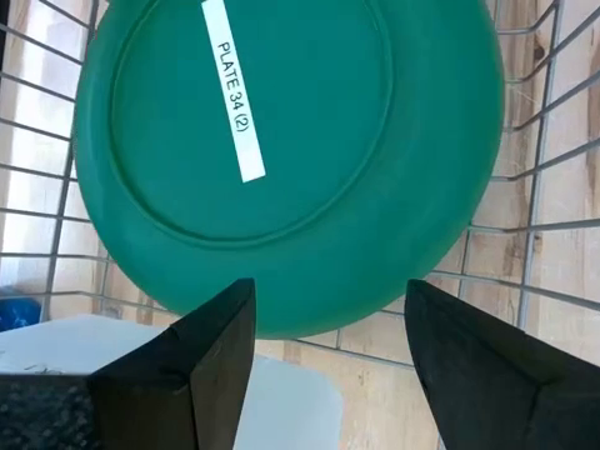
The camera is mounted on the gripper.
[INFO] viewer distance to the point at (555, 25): 24 cm.
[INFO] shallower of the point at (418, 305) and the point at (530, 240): The point at (418, 305).
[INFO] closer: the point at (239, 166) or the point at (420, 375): The point at (420, 375).
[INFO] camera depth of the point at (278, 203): 18 cm.
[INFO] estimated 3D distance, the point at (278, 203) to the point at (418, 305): 10 cm.
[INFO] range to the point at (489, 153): 17 cm.
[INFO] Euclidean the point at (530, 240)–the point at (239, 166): 17 cm.
